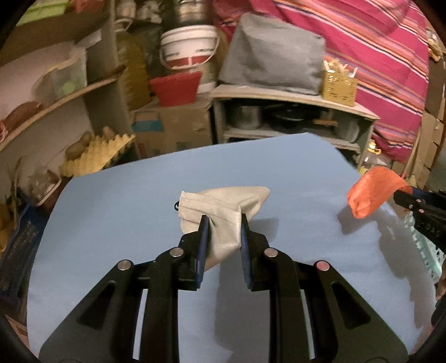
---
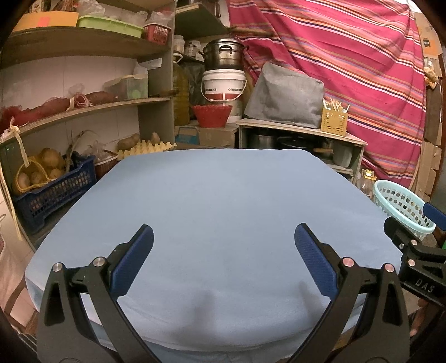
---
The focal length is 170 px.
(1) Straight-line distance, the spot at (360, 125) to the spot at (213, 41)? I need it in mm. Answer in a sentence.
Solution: It's about 1207 millimeters.
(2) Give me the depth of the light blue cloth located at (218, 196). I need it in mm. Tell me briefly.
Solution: Somewhere near 352 millimeters.
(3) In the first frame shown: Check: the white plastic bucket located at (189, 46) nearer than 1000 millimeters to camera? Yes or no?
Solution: Yes
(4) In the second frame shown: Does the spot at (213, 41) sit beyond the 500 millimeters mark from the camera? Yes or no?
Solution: Yes
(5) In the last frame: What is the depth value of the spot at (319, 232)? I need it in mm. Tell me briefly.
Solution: Estimated at 241 millimeters.
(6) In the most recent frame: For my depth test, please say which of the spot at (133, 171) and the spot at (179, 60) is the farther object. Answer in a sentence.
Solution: It's the spot at (179, 60).
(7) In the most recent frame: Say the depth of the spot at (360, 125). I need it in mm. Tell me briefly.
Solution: Maybe 940 millimeters.
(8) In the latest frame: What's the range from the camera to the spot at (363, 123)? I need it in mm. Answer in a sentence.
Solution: I'd say 920 millimeters.
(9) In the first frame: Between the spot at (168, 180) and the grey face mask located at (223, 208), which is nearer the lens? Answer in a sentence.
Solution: That's the grey face mask located at (223, 208).
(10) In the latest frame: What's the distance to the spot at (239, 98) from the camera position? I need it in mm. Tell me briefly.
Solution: Approximately 1078 millimeters.
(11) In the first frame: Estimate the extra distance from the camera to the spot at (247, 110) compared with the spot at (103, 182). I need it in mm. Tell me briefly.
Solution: by 425 millimeters
